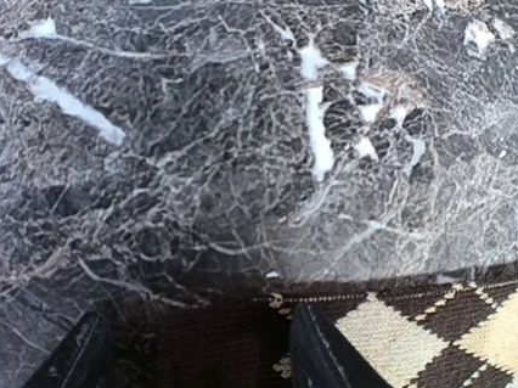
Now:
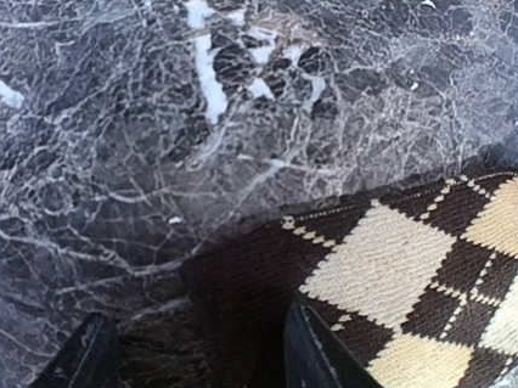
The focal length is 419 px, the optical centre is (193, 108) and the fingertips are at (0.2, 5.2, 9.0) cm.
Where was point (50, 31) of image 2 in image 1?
[156, 64]
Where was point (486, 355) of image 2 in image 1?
out of view
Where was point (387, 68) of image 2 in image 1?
[481, 134]
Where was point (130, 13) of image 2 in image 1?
[243, 55]
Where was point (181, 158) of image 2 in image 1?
[285, 214]
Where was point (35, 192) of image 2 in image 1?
[132, 236]
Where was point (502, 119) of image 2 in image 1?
out of view
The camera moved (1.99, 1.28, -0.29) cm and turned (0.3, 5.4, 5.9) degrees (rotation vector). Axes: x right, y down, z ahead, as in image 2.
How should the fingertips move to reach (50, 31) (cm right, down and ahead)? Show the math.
Same point in image 1: (156, 64)
Lens distortion: too large to triangulate
Estimated depth ≈ 11.6 cm
Right of the camera ≈ -4.2 cm
Down from the camera ≈ -2.3 cm
Offset = (right, down, depth) - fingertips = (-4.2, -2.3, 11.6) - (0.2, 5.2, 9.0) = (-4.4, -7.5, 2.6) cm
Between the fingers? no
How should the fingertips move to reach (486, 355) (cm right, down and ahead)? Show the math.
Same point in image 1: out of view, so can't triangulate
Estimated depth ≈ 9.4 cm
Right of the camera ≈ 9.4 cm
Down from the camera ≈ 7.9 cm
Offset = (right, down, depth) - fingertips = (9.4, 7.9, 9.4) - (0.2, 5.2, 9.0) = (9.2, 2.7, 0.4) cm
Between the fingers? no
